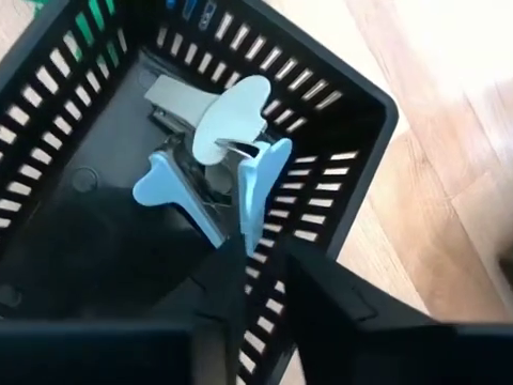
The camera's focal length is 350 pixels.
For the TCP to aim directly at the light blue staple remover near (255, 190), the required in-plane correction is 0.4 cm to the left and 1.5 cm up.
Counting only the direction the gripper points, the basket near (1, 183) is ahead of the jaw tips by 0.9 cm.
The remaining forward travel before the fingers are even with the light blue staple remover near (255, 190) is 1.5 cm.
The lateral and vertical move bringing the gripper in line with the basket near (1, 183) is 8.6 cm to the left and 1.9 cm up.
